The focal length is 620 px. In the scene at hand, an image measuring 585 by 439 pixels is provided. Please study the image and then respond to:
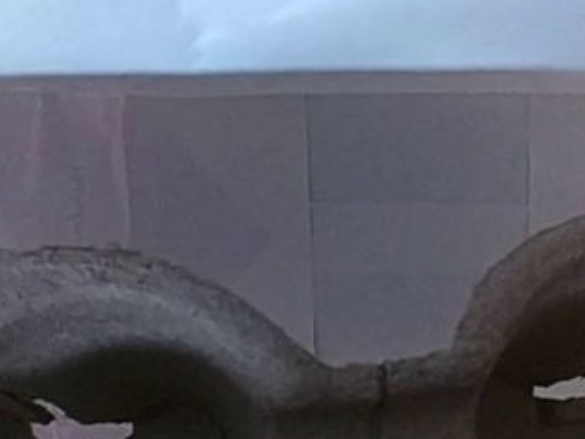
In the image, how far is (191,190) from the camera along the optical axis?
19.2cm

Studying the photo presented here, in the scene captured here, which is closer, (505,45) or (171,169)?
(505,45)

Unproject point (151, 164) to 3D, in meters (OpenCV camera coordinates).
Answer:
(-0.045, -0.017, 0.195)

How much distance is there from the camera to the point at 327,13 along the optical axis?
0.167 meters

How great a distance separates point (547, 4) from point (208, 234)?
0.124 metres

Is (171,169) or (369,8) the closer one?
(369,8)

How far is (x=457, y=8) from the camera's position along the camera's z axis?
167 millimetres

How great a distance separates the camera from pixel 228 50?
0.558ft

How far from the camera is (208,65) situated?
0.172m

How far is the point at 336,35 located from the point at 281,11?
0.055ft

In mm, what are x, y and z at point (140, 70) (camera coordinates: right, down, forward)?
(-45, -43, 175)

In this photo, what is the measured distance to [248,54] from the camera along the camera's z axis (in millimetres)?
169

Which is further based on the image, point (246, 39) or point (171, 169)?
point (171, 169)

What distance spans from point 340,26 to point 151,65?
5.5cm

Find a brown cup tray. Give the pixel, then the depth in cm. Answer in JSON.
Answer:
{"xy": [336, 405], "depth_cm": 7.7}

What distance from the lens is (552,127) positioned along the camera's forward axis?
17.0 cm

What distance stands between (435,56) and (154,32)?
80 millimetres

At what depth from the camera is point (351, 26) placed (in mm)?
167
